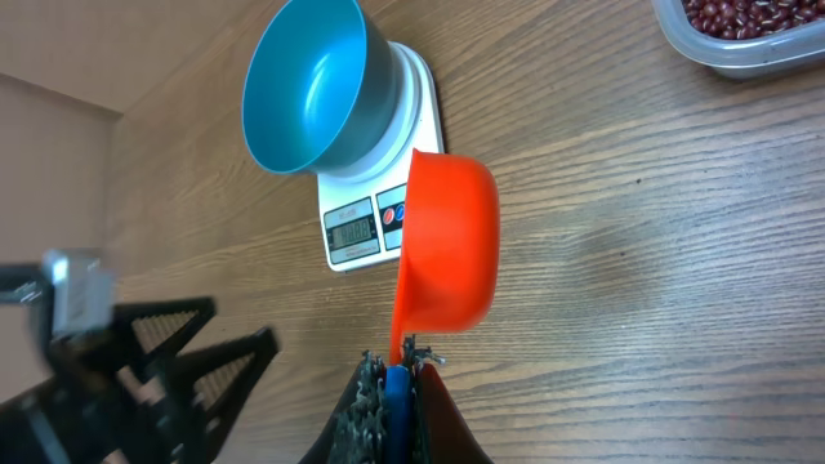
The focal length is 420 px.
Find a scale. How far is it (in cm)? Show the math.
Location: (362, 191)
Edge pixels: (335, 269), (423, 60)
Apparent size = √((423 - 335)² + (269 - 60)²) = 227 px
Actual size ≈ 22.0 cm
Depth = focal length · actual size / apparent size = 420 · 22.0 / 227 = 40.7 cm
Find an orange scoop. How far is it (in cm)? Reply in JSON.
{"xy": [447, 271], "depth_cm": 10.6}
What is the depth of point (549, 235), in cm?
31.8
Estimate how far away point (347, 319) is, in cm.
43.1
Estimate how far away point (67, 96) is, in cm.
83.7
